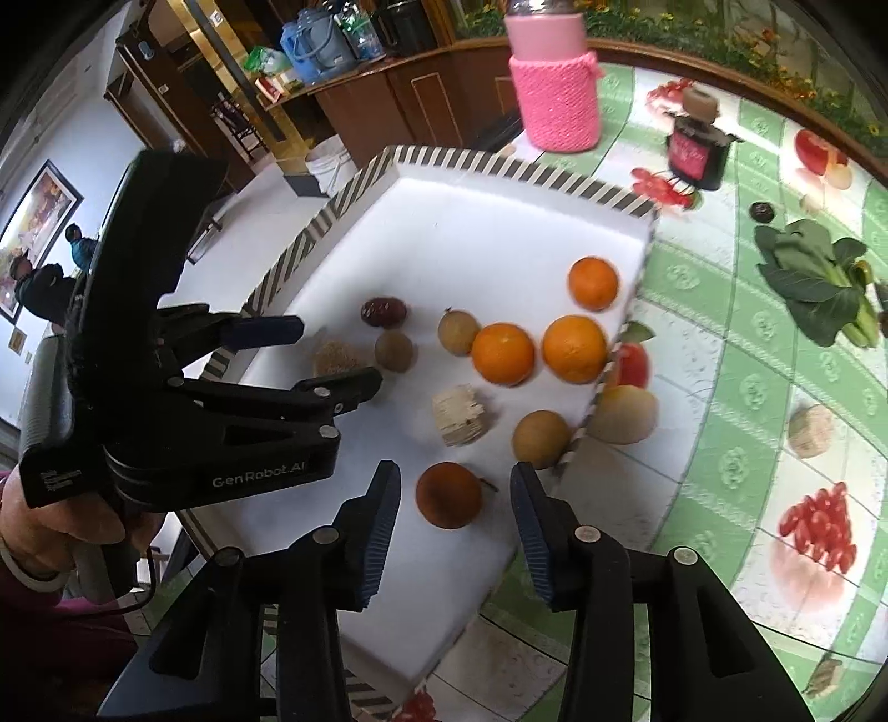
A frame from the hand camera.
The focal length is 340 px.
Q1. how far between the dull orange at x=448, y=495 and the rough brown chunk at x=336, y=356
Roughly is fine.
A1. Around 10 centimetres, point to point.

Q2. Determine whether the dull orange at x=448, y=495 is wider than 7 centimetres.
A2. nope

Q3. which of the dull orange at x=448, y=495 and the rough brown chunk at x=336, y=356 does the camera see from farther away
A3. The farther one is the rough brown chunk.

